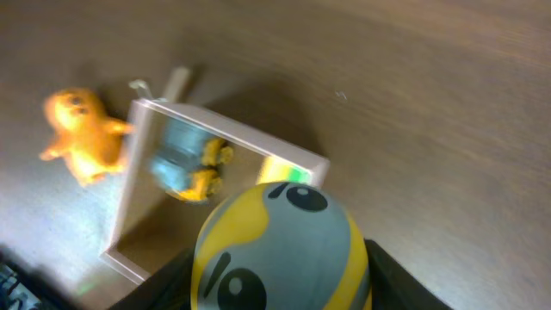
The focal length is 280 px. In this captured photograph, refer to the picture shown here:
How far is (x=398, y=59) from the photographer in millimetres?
293

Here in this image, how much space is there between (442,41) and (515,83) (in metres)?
0.076

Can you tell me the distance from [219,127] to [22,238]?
52.2cm

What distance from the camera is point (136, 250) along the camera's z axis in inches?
13.24

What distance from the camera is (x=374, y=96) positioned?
30.3cm

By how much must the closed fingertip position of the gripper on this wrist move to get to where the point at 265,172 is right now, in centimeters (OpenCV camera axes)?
(-0.8, -1.5, 20.6)

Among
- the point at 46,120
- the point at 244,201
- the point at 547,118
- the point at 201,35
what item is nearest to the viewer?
the point at 244,201

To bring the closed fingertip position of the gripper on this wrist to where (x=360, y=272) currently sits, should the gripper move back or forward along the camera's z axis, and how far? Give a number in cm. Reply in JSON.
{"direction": "back", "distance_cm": 2.0}

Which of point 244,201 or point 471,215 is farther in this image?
point 471,215

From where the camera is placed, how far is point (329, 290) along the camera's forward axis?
0.234 ft

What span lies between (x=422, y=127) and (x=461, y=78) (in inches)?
2.34

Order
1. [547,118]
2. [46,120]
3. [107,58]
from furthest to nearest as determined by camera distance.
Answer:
[46,120] → [107,58] → [547,118]

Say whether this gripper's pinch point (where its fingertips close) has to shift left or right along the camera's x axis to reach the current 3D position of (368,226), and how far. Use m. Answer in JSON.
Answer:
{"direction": "right", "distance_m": 0.107}

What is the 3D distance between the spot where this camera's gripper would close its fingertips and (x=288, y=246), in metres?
0.023

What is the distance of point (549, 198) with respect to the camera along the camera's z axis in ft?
0.847

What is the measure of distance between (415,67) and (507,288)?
238mm

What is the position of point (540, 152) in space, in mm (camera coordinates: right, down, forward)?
(249, -1, 258)

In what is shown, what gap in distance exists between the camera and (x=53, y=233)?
0.494 metres

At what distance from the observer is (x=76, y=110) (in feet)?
1.255

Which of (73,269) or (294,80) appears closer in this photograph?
(294,80)

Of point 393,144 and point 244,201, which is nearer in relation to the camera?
point 244,201

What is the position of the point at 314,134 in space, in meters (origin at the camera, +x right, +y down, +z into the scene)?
(0.049, -0.022, 0.328)

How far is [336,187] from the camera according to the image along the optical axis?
32.3 centimetres

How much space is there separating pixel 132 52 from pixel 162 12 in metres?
0.075

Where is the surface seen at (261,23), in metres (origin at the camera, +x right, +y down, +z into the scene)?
(-0.014, -0.160, 0.341)

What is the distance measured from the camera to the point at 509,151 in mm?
266

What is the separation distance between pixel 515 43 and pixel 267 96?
0.251 meters
